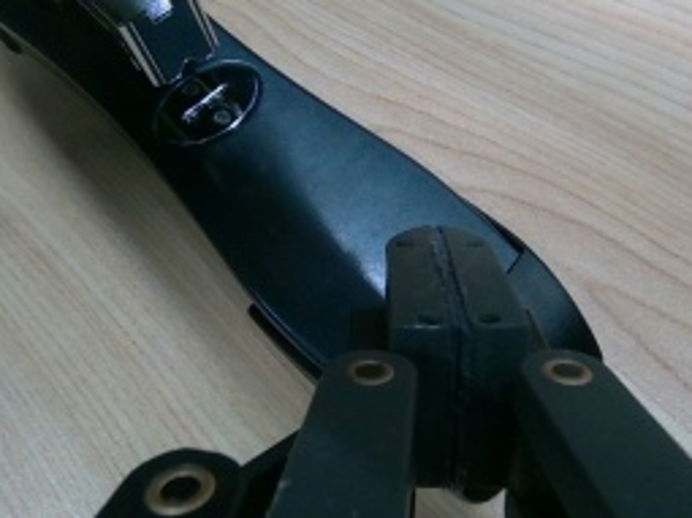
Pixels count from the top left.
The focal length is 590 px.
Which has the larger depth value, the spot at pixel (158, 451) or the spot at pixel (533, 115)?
spot at pixel (533, 115)
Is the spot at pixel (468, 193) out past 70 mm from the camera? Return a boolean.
true
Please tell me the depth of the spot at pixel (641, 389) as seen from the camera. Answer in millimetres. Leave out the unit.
115
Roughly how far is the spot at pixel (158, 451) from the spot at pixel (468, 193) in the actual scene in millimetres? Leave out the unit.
91
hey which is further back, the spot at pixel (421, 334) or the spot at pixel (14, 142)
spot at pixel (14, 142)
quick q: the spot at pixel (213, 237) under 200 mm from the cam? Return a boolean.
true
